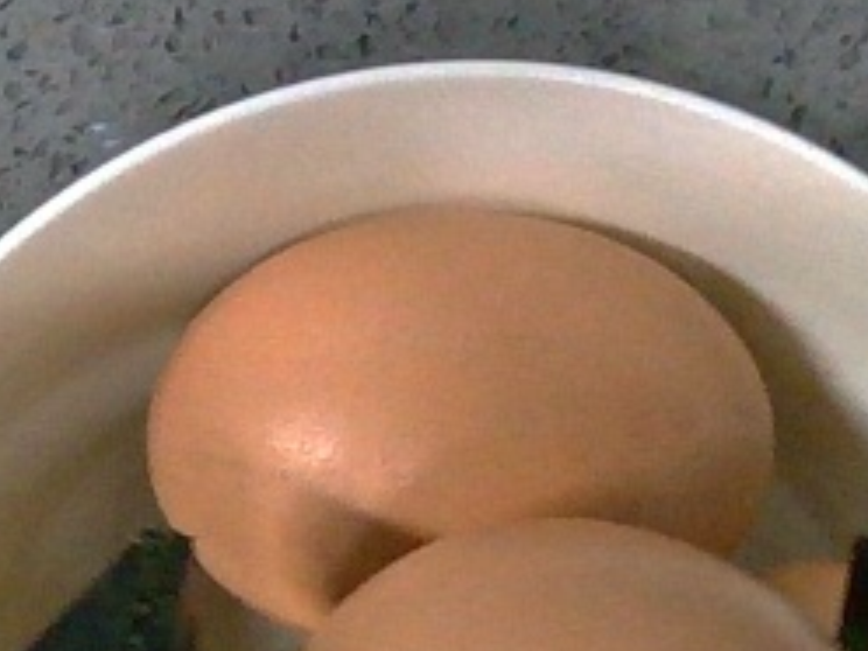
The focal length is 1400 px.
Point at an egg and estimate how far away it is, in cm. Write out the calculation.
Pixel: (439, 369)
Opposite edges: (147, 453), (747, 351)
Span in pixels = √((747 - 147)² + (453 - 351)²) = 609 px
Actual span ≈ 5.4 cm
Depth = focal length · actual span / span in pixels = 1400 · 5.4 / 609 = 12.4 cm
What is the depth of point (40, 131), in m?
0.162
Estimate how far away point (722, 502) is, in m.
0.118
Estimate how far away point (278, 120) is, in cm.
11.5
